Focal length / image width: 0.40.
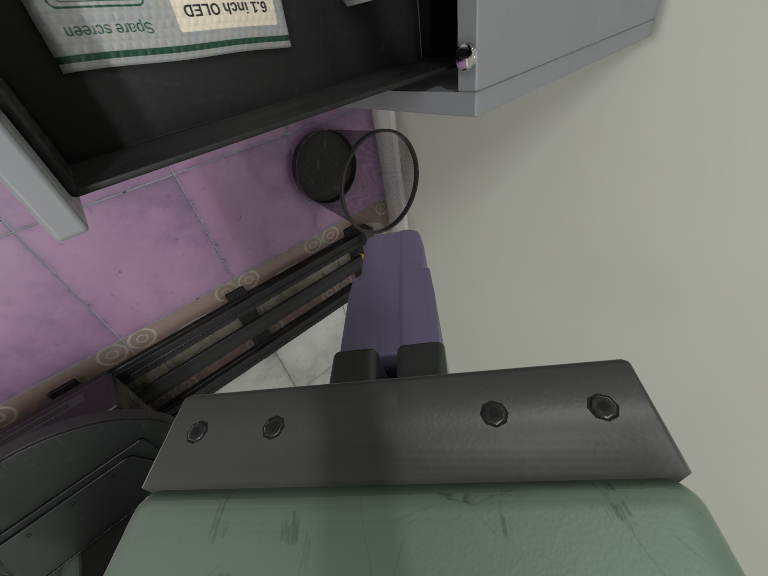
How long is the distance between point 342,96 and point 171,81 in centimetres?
14.0

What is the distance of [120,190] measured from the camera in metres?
0.72

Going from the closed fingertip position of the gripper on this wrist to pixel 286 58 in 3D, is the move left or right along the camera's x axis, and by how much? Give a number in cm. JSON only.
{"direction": "left", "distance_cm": 10.2}

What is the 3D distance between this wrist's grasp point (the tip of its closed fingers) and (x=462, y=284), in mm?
1104

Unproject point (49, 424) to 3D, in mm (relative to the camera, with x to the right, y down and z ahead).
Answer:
(-708, 289, 695)

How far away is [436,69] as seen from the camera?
1.088 ft

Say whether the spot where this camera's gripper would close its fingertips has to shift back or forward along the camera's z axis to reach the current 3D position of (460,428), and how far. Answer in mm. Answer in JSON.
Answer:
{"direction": "back", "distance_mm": 73}

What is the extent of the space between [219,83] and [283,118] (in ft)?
0.29

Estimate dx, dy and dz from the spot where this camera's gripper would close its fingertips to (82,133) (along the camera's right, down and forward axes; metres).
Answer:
(-0.235, -0.109, 0.117)

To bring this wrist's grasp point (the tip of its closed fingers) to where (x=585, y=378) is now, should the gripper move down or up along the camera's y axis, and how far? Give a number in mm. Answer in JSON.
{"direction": "down", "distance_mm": 24}

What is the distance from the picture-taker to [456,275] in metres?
1.20

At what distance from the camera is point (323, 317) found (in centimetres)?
122.9

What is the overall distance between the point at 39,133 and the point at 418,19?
0.39 m

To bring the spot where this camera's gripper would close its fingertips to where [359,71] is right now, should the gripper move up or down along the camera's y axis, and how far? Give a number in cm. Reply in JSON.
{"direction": "up", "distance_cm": 23.9}

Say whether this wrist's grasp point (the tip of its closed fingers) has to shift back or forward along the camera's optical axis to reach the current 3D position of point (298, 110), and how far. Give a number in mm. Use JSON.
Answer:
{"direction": "forward", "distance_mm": 145}

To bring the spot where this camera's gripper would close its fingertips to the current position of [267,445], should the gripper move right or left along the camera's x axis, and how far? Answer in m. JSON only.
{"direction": "left", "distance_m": 0.030}

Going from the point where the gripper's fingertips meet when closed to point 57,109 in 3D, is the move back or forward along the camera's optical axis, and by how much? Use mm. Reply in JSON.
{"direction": "forward", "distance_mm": 104}

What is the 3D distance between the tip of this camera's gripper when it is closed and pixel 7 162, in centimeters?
18.9

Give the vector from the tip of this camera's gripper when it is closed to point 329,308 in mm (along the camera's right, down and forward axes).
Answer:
(-211, 84, 1100)

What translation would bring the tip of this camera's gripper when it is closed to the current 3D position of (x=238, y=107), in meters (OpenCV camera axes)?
(-0.144, -0.162, 0.178)
